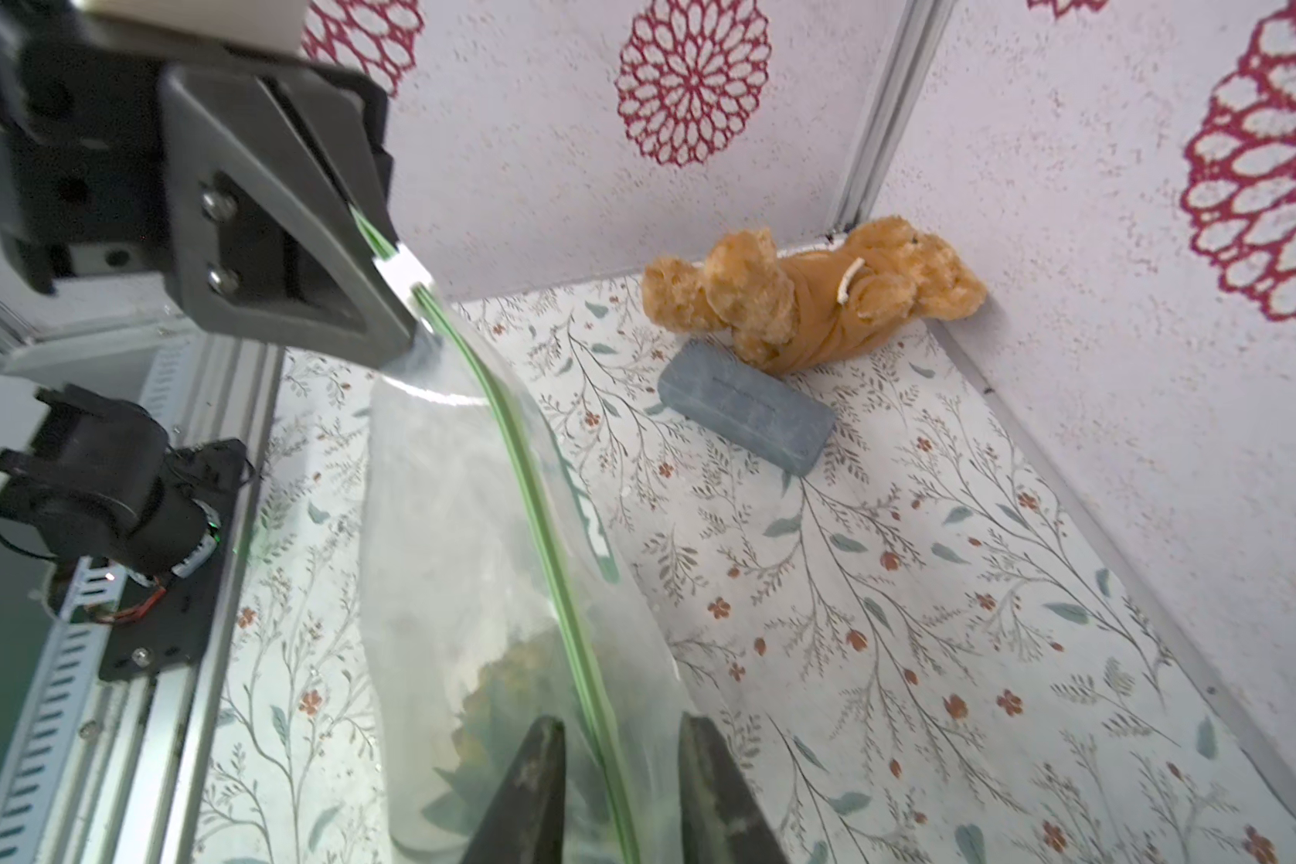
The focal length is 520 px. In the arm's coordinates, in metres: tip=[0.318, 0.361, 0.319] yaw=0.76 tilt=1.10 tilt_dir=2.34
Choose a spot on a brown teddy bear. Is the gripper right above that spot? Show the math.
Brown teddy bear: at (808, 296)
Going straight down, the gripper lands at: (625, 751)
Error right in the image: about 0.160 m
Error up in the image: about 0.368 m
Image right, in the arm's axes = (cos(yaw), sin(yaw)) = (cos(0.76), sin(0.76)) = (0.725, 0.689)
Image up, in the arm's axes = (-sin(yaw), cos(yaw)) = (-0.689, 0.725)
Move = error right * image right + error up * image up = 0.160 * (0.725, 0.689) + 0.368 * (-0.689, 0.725) = (-0.138, 0.377) m
Target = tip + move = (0.318, 0.361) + (-0.138, 0.377) = (0.180, 0.738) m
Distance to move = sqrt((-0.138)^2 + 0.377^2) = 0.401 m
Lined up (within 0.02 m)? 0.401 >= 0.02, so no
